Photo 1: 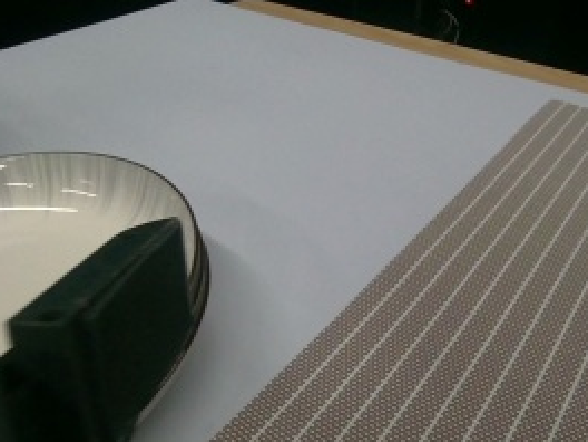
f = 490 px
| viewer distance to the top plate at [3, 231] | 27 cm |
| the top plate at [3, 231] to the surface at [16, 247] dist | 1 cm |
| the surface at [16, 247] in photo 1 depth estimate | 26 cm |
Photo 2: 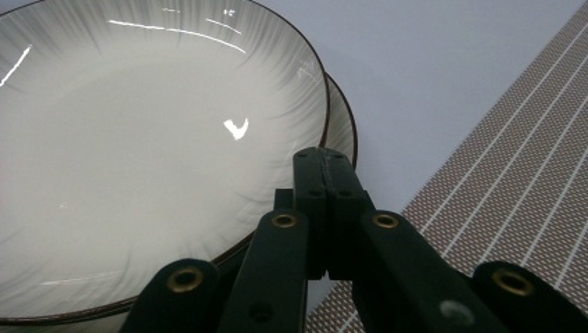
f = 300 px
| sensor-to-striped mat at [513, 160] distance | 16 cm |
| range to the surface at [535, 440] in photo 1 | 17 cm |
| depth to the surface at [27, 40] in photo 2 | 20 cm |
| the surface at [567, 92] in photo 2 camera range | 19 cm |
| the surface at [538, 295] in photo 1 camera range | 22 cm |
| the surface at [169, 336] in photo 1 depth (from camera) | 9 cm |
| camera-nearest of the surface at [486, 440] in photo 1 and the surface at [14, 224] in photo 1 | the surface at [486, 440] in photo 1 |
